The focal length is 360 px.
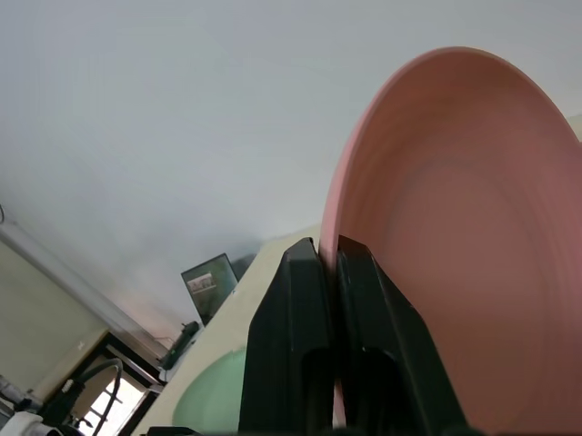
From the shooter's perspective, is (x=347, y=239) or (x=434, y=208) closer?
(x=347, y=239)

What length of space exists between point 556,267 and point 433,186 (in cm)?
8.4

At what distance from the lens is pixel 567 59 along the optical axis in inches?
17.07

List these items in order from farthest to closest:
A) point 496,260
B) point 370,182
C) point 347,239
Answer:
point 496,260
point 370,182
point 347,239

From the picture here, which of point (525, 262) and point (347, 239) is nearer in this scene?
point (347, 239)

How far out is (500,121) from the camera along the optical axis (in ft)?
0.527

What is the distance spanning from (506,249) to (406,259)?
0.212 ft

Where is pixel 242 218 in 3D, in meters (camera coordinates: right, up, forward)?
(-0.119, 0.000, 0.947)

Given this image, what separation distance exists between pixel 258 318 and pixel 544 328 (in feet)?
0.522

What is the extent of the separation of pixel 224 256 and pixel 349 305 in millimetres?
987

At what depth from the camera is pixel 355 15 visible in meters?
0.516

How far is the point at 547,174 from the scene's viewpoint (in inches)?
6.73

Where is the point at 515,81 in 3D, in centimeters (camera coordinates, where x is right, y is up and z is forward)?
(9.7, 5.9, 15.1)

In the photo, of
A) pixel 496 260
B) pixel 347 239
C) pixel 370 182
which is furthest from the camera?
pixel 496 260

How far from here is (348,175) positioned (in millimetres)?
89

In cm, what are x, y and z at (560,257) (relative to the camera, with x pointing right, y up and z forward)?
(13.2, -1.9, 17.2)

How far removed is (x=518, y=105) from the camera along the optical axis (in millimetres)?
159

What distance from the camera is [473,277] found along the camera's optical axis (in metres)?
0.150

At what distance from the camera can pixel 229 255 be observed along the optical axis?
1095mm

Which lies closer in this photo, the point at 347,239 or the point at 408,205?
the point at 347,239

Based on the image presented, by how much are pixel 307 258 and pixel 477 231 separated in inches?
4.36

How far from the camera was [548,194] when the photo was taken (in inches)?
6.76

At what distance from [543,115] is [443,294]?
0.100 m
